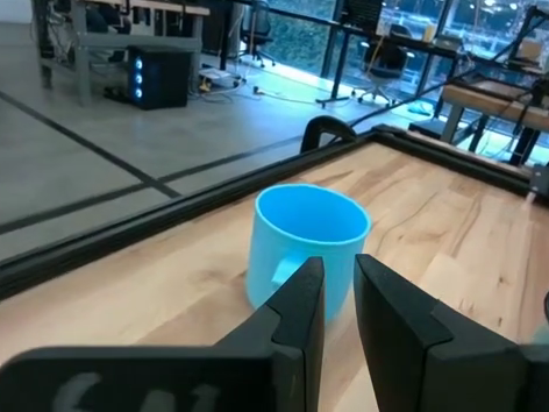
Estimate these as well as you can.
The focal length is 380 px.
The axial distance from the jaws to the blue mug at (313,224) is 8.0 in.
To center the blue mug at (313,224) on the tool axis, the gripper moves 0.1 in left and 2.8 in down.
